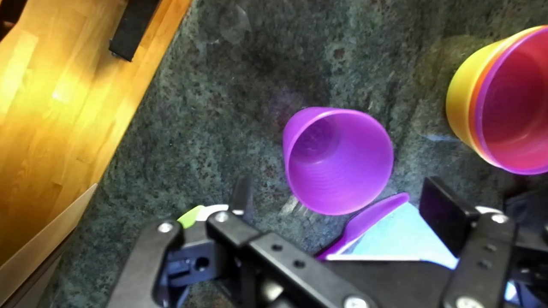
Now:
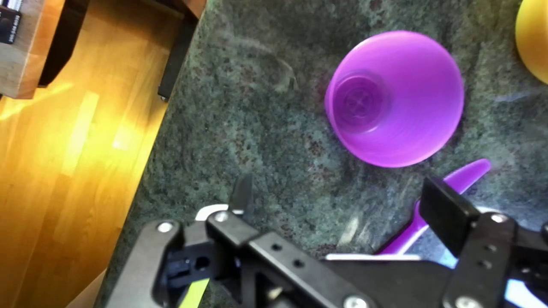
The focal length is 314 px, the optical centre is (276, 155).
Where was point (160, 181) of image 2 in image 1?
[121, 187]
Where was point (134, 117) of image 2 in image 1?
[79, 69]
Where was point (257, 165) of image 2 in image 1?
[215, 181]
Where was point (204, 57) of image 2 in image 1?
[174, 79]
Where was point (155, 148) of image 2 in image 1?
[117, 156]
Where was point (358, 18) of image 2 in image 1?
[322, 63]
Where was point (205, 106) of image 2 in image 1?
[172, 124]
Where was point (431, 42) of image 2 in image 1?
[374, 123]
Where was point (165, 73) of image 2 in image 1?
[119, 27]
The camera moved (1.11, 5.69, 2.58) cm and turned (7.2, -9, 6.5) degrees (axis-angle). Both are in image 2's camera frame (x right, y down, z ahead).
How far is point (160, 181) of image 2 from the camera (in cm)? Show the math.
Match in image 1: (121, 187)
Lens distortion: small
Corrected for the turn = (121, 187) rotated by (-7.2, 9, -6.5) degrees = (182, 239)
Parallax in y = 239 - 181 = 58 px
Pixels from centre = 239 - 155 = 84 px
Depth = (focal length × move down - pixels from centre × move ahead) / parallax = (314 × 5.69 - 84 × 2.58) / 58 = (1786.66 - 216.72) / 58 = 1569.94 / 58 = 27.1 cm
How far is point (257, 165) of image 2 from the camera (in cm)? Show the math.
Match in image 1: (215, 181)
Lens distortion: small
Corrected for the turn = (215, 181) rotated by (-7.2, 9, -6.5) degrees = (270, 225)
Parallax in y = 225 - 165 = 60 px
Pixels from centre = 225 - 155 = 70 px
Depth = (focal length × move down - pixels from centre × move ahead) / parallax = (314 × 5.69 - 70 × 2.58) / 60 = (1786.66 - 180.6) / 60 = 1606.06 / 60 = 26.8 cm
